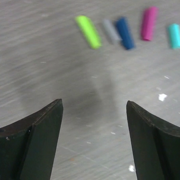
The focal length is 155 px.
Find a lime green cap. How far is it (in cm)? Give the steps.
Pixel: (89, 31)
Edges: (80, 15), (99, 48)
Span in pixels = sqrt((99 - 80)**2 + (48 - 15)**2) = 38 px
Actual span ~ 4.4 cm
Distance from the camera = focal length * actual span / span in pixels = 155 * 4.4 / 38 = 17.9 cm
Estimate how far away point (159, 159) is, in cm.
7.1
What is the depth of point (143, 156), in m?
0.095
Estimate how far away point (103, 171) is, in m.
0.206
